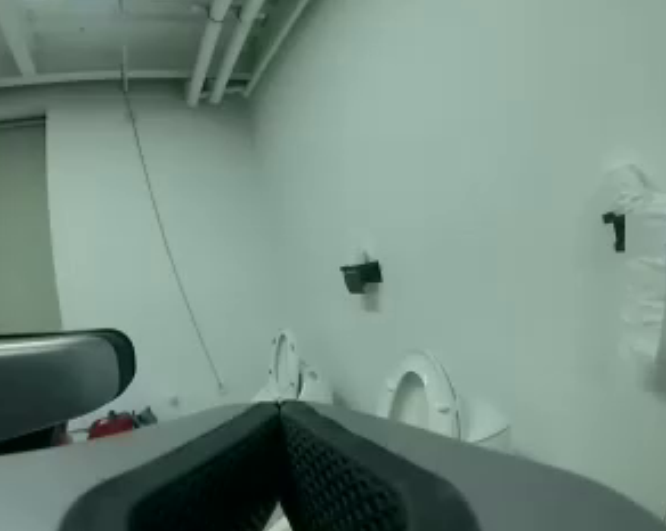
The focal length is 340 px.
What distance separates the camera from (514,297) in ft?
3.470

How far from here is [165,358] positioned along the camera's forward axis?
2.118m

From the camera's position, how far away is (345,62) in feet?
4.892

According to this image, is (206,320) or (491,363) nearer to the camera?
(491,363)

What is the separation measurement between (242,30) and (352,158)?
3.294 feet

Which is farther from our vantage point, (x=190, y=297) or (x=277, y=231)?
(x=277, y=231)

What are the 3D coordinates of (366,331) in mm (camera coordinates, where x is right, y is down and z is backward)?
(173, 340, -1781)

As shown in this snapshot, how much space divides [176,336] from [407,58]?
2.098 meters

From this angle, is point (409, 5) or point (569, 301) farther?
point (409, 5)

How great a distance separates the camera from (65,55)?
1646 millimetres

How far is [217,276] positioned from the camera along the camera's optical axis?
91.72 inches

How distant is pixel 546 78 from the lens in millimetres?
816

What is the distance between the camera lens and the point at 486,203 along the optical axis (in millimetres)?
1078

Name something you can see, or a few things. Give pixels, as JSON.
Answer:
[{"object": "roll", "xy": [646, 242]}]

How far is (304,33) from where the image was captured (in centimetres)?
170.5

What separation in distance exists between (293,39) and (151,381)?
7.816 ft

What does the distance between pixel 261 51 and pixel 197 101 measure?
60.2cm

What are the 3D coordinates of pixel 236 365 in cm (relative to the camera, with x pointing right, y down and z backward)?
(-67.6, 72.4, -235.1)
